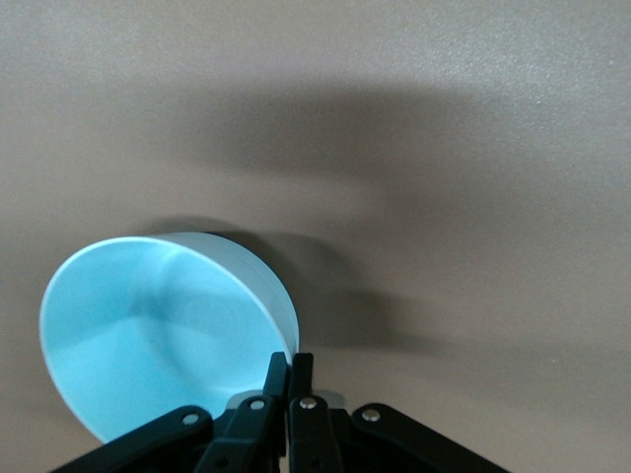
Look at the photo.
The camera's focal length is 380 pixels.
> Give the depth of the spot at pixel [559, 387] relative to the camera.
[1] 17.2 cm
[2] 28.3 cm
[1]
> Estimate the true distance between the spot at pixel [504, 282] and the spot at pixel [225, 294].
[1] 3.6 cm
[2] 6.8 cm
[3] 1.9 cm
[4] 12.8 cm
[4]
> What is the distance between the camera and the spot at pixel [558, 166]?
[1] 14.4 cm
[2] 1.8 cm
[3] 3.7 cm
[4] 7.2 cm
[1]
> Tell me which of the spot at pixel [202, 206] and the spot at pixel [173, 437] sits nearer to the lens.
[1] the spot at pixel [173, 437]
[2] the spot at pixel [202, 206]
[1]
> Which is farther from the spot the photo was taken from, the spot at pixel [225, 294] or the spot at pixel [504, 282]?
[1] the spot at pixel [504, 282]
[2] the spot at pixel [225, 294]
[2]
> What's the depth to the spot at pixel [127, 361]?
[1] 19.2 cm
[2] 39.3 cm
[1]
